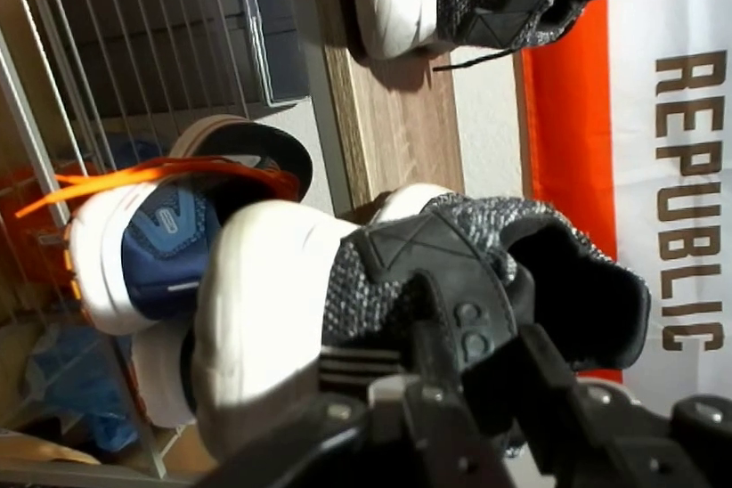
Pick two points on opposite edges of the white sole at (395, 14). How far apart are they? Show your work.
Physical size ≈ 3.7 cm
Edges: (356, 14), (436, 14)
Size in the image = 436 - 356 = 80 px
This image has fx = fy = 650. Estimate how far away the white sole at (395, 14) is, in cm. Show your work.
Depth = focal length * physical size / size in the image = 650 * 3.7 / 80 = 30.1 cm
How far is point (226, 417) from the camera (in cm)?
16.7
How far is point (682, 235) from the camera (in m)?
0.892
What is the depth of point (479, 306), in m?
0.160
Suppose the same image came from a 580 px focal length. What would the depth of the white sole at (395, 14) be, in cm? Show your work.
Depth = focal length * physical size / size in the image = 580 * 3.7 / 80 = 26.8 cm
